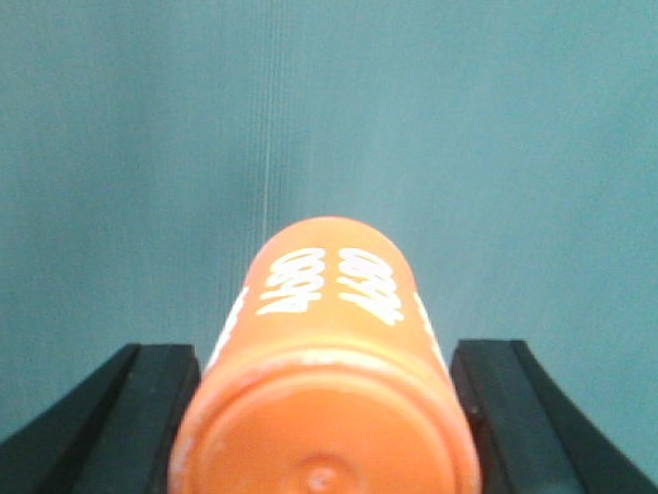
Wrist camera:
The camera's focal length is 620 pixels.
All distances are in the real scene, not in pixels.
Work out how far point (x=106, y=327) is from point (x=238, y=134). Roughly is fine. 108mm.
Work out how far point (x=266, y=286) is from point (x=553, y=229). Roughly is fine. 219mm.
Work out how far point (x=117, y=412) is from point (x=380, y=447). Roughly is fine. 39mm.
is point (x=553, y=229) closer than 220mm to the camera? No.
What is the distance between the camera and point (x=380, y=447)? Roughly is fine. 90mm.
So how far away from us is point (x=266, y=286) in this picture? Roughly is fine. 122mm.
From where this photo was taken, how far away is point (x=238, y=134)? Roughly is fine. 301mm.
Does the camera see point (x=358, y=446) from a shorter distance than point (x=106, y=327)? Yes.
